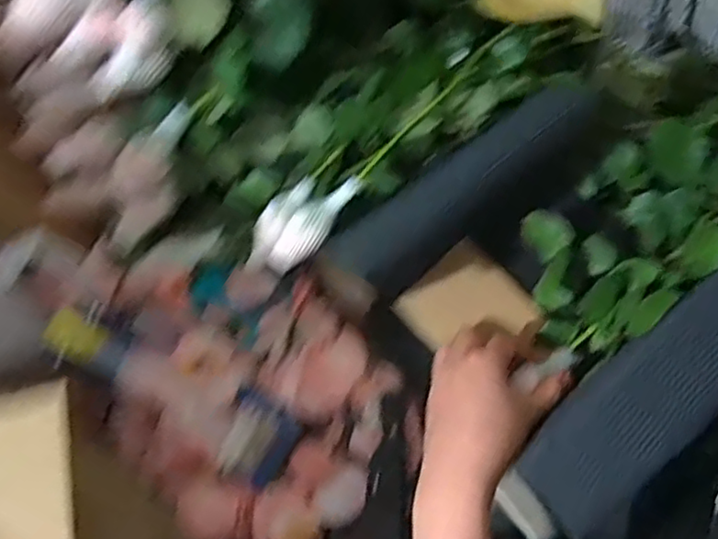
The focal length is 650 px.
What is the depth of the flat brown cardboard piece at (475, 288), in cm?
52.8
